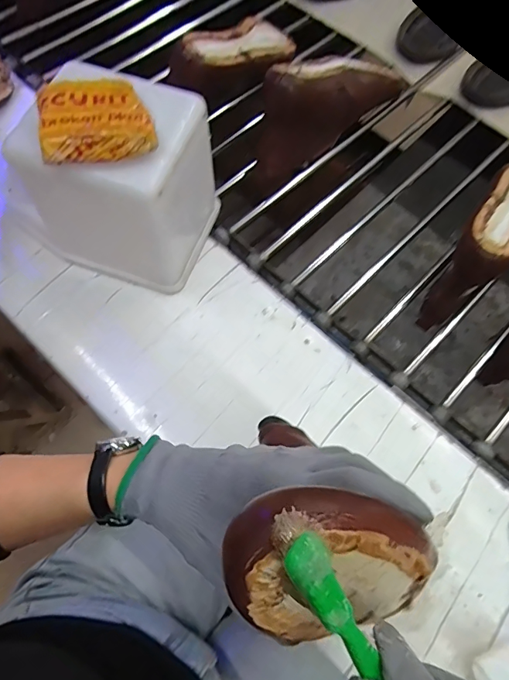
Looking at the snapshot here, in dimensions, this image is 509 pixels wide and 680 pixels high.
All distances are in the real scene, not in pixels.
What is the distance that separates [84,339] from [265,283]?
21.5 cm

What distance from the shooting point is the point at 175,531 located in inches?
9.76

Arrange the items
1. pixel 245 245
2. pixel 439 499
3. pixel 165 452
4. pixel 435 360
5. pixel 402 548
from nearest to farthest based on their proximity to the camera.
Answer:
pixel 402 548 < pixel 165 452 < pixel 439 499 < pixel 245 245 < pixel 435 360

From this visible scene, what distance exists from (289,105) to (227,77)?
0.340 feet

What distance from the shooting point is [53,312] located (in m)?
0.501

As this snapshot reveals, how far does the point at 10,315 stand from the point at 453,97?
2.439 feet

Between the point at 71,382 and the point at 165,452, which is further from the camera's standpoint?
the point at 71,382

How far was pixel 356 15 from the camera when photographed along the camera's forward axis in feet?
2.600

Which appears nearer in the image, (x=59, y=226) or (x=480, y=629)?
(x=480, y=629)

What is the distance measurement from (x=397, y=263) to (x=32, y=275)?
57.5 cm

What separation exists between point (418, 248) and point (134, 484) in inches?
27.44

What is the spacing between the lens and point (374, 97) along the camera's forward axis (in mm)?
662

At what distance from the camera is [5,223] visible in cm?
51.6

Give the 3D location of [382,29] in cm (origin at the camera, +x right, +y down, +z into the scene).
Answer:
(22.4, -54.2, 77.7)

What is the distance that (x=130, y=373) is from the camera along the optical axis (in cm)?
47.8

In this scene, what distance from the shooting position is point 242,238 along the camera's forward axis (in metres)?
0.597

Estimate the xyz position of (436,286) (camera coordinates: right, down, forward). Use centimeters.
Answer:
(23.3, -6.8, 56.9)

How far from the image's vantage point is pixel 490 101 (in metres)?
0.725

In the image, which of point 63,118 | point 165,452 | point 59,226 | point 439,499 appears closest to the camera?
point 165,452

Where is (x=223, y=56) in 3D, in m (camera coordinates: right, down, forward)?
(-0.042, -0.382, 0.599)

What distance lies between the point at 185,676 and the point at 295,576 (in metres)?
0.292

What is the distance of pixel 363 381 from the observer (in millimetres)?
485

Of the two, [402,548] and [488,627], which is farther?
[488,627]
